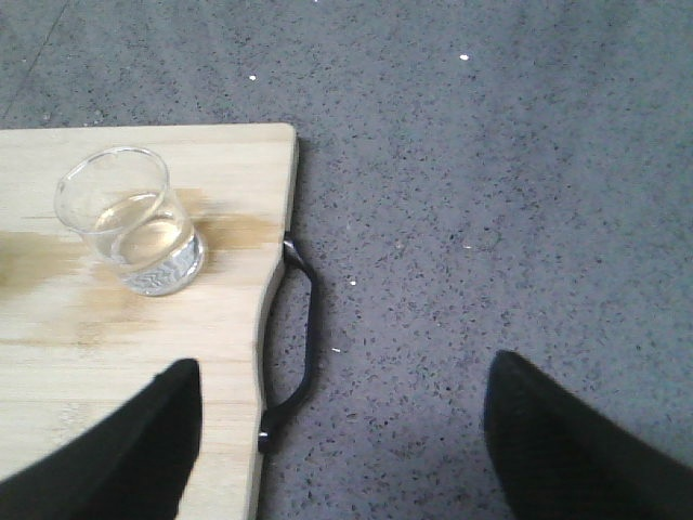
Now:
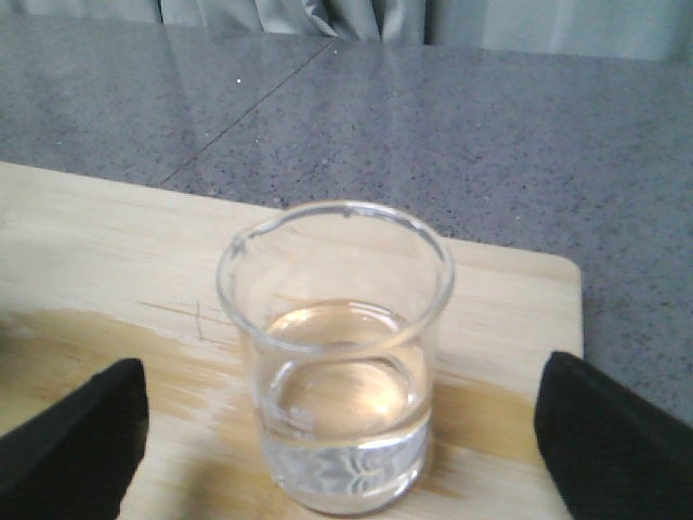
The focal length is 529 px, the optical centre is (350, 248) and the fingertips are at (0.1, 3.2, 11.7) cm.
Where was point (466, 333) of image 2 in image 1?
[226, 188]
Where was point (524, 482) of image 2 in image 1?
[252, 257]
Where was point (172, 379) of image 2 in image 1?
[60, 256]
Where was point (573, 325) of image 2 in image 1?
[286, 168]
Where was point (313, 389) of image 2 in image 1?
[137, 243]
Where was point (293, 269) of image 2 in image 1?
[96, 190]
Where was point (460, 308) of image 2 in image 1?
[223, 173]
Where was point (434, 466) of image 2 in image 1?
[208, 262]
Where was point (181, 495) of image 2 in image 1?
[82, 308]
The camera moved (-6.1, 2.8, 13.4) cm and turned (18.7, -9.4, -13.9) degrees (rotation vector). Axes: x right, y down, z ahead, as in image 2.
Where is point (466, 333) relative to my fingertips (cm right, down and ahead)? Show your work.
In image 1: (226, 188)
Lens distortion: small
With the camera's turn undone = (226, 188) rotated by (-18.7, 9.4, 13.9) degrees = (311, 343)
Disparity in x = 311 - 466 = -155 px
Pixels from centre = 311 - 350 = -39 px
Depth = (focal length · move right - pixels from centre · move ahead) / disparity = (529 · (-6.1) - (-39) · 13.4) / (-155) = (-3226.9 - (-522.6)) / (-155) = -2704.3 / (-155) = 17.4 cm
Right of the camera = (x - centre x) · depth / focal length = (466 - 350) · 17.4 / 529 = 3.8 cm
Down from the camera = (y - centre y) · depth / focal length = (333 - 248) · 17.4 / 529 = 2.8 cm
From the fingertips = (right, down, depth) - fingertips = (3.8, 2.8, 17.4) - (0.1, 3.2, 11.7) = (3.7, -0.4, 5.7) cm
Between the fingers? no
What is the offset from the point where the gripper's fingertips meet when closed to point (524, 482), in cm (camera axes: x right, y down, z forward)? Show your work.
In image 1: (252, 257)
Lens distortion: small
With the camera's turn undone = (252, 257) rotated by (-18.7, 9.4, 13.9) degrees = (316, 419)
Disparity in x = 316 - 524 = -208 px
Pixels from centre = 316 - 350 = -34 px
Depth = (focal length · move right - pixels from centre · move ahead) / disparity = (529 · (-6.1) - (-34) · 13.4) / (-208) = (-3226.9 - (-455.6)) / (-208) = -2771.3 / (-208) = 13.3 cm
Right of the camera = (x - centre x) · depth / focal length = (524 - 350) · 13.3 / 529 = 4.4 cm
Down from the camera = (y - centre y) · depth / focal length = (482 - 248) · 13.3 / 529 = 5.9 cm
From the fingertips = (right, down, depth) - fingertips = (4.4, 5.9, 13.3) - (0.1, 3.2, 11.7) = (4.3, 2.7, 1.6) cm
Between the fingers? no
